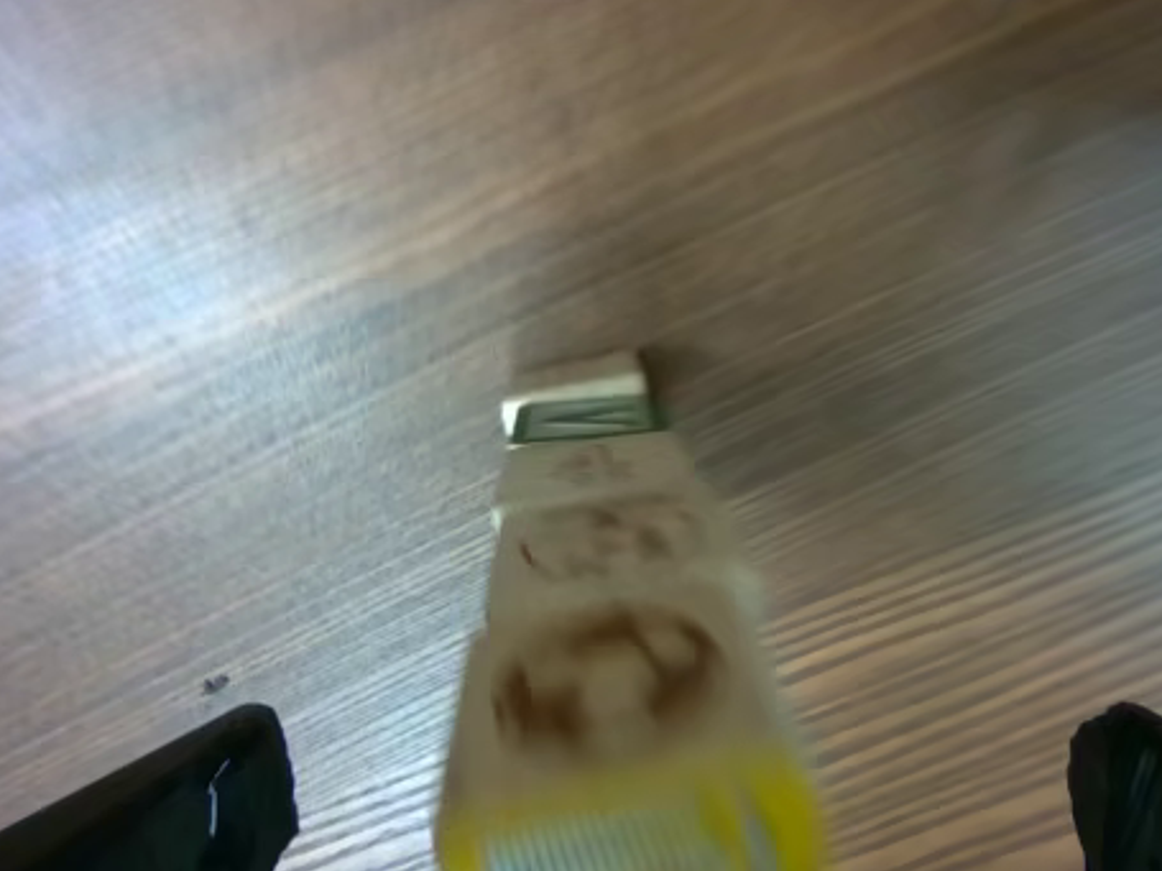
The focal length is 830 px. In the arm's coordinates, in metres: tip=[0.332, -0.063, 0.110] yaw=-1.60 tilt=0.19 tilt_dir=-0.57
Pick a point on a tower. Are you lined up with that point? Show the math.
Tower: at (621, 634)
Spot straight below the gripper: (646, 444)
Gap right in the image ≈ -0.008 m
Gap up in the image ≈ 0.019 m, after correcting for the viewing angle (in raw pixels, the point is below the landing spot)
Image right, in the arm's axes = (cos(yaw), sin(yaw)) = (cos(-1.60), sin(-1.60)) = (-0.029, -1.000)
Image up, in the arm's axes = (-sin(yaw), cos(yaw)) = (1.000, -0.029)
Move = gap right * image right + gap up * image up = -0.008 * (-0.029, -1.000) + 0.019 * (1.000, -0.029) = (0.019, 0.007) m
New position = tip + move = (0.332, -0.063) + (0.019, 0.007) = (0.351, -0.056) m
Length of the move = sqrt(0.019^2 + 0.007^2) = 0.02025 m
Lined up (within 0.02 m)? 0.02025 >= 0.02, so no
